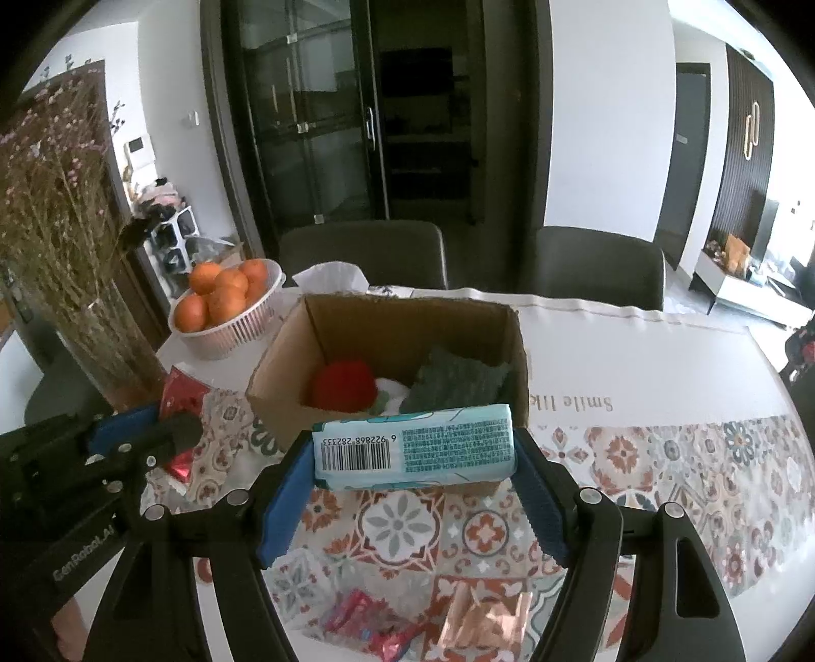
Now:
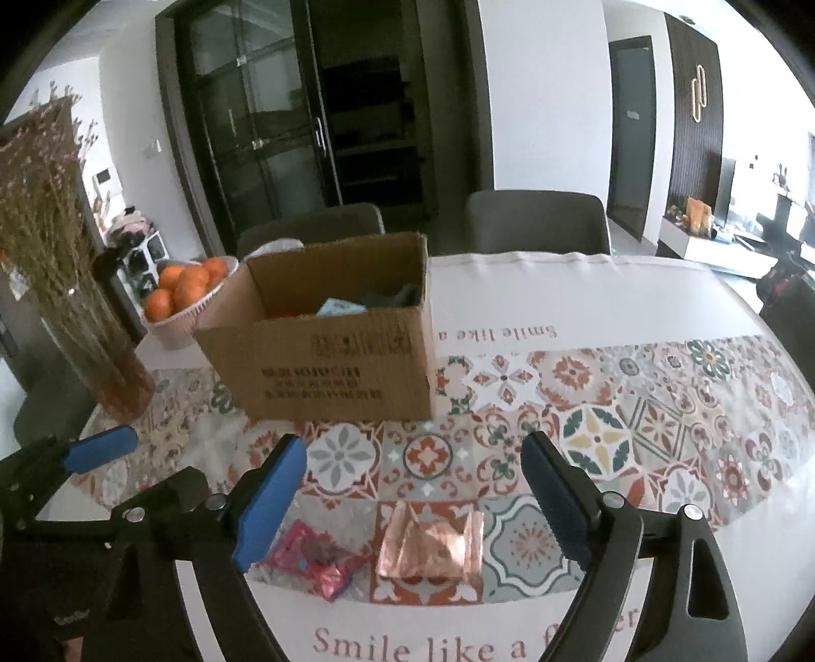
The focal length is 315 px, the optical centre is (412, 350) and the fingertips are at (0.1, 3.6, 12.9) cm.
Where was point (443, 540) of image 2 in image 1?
[499, 621]
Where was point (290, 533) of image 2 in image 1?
[348, 601]
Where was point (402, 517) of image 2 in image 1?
[464, 598]
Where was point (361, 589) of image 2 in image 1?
[414, 652]
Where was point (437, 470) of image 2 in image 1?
[493, 548]
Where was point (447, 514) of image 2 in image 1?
[499, 589]
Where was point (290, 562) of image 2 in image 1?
[351, 631]
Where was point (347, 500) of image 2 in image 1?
[405, 571]
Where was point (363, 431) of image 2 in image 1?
[423, 501]
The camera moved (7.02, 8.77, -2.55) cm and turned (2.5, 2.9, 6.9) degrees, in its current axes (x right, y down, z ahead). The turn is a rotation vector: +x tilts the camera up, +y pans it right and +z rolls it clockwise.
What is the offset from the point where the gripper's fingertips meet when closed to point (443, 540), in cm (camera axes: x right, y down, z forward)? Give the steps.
Same point in image 1: (499, 621)
Lens distortion: too large to triangulate
Depth ≈ 20.7 cm
Right of the camera ≈ 2.3 cm
Down from the camera ≈ 14.5 cm
From the fingertips = (right, down, depth) - fingertips = (2.3, 14.5, 20.7) - (0.1, 3.6, 12.9) = (2.2, 10.9, 7.8) cm
Between the fingers? no
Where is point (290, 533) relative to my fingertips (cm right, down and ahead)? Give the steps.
Same point in image 1: (348, 601)
Lens distortion: too large to triangulate
Depth ≈ 23.4 cm
Right of the camera ≈ -11.1 cm
Down from the camera ≈ 16.6 cm
From the fingertips = (right, down, depth) - fingertips = (-11.1, 16.6, 23.4) - (0.1, 3.6, 12.9) = (-11.2, 13.0, 10.5) cm
Between the fingers? no
